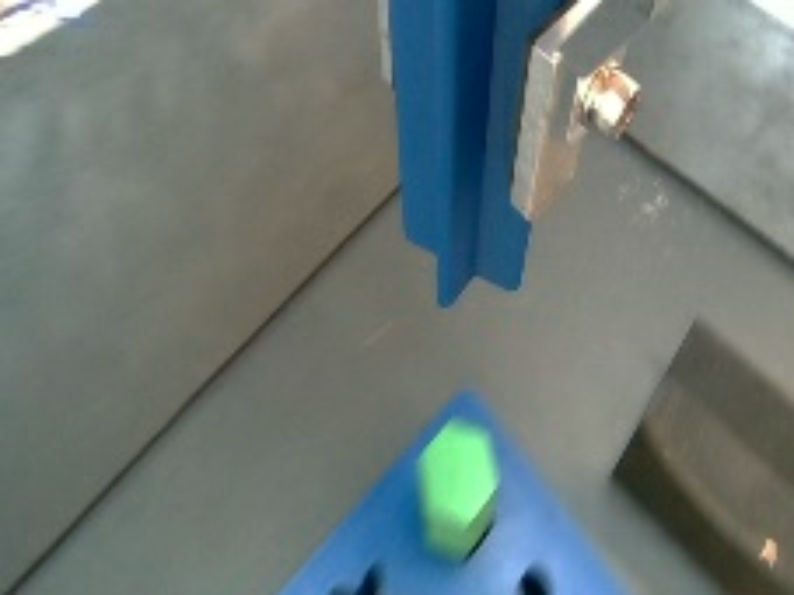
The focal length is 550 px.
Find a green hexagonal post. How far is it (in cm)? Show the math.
Position in the image: (459, 474)
Edges: (421, 490), (494, 490)
Size in pixels = 494 - 421 = 73 px
Physical size ≈ 3.8 cm
Depth = focal length * physical size / size in pixels = 550 * 3.8 / 73 = 28.6 cm
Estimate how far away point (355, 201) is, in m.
0.474
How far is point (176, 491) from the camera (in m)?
0.376
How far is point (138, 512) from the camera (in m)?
0.369
